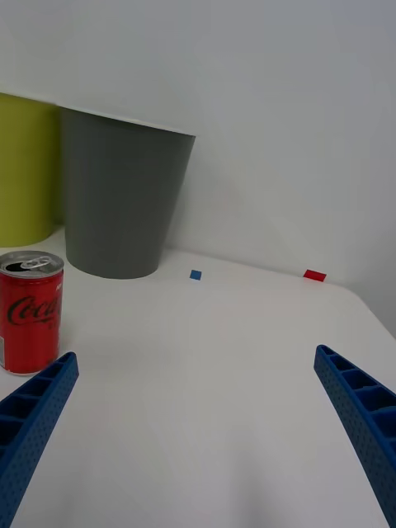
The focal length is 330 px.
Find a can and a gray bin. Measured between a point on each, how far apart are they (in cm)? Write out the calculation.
Can: pixel (31, 313), depth ~ 26.3 cm
Gray bin: pixel (124, 199), depth ~ 44.5 cm
Gap across the image ~ 13.5 cm
Depth gap = 44.5 - 26.3 = 18.2 cm
Distance = sqrt(gap across the image**2 + depth gap**2) = sqrt(13.5**2 + 18.2**2) = 22.7 cm
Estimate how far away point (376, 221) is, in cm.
63.0
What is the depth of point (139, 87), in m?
0.566
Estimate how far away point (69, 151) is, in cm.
43.5
